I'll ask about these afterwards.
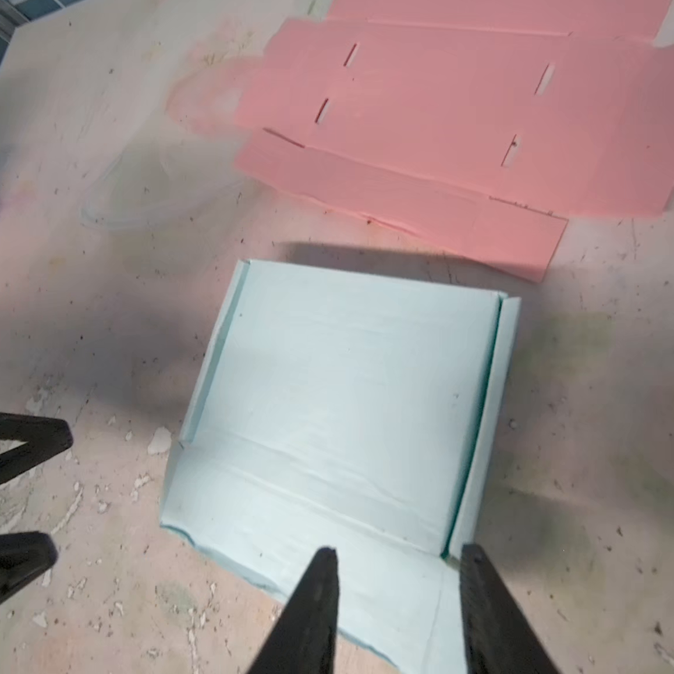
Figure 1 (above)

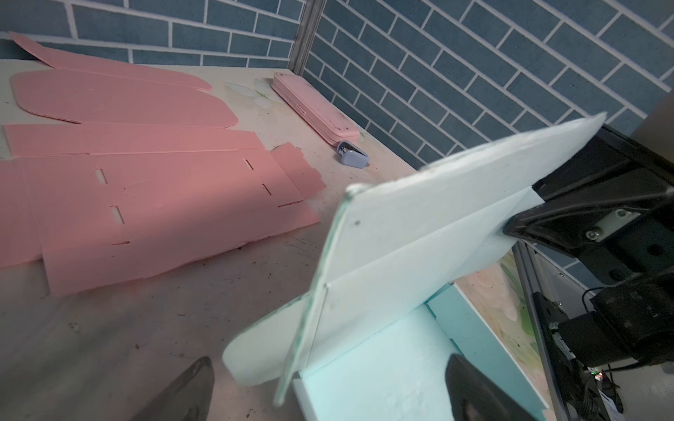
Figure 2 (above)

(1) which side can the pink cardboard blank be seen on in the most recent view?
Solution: left
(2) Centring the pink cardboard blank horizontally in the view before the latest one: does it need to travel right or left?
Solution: left
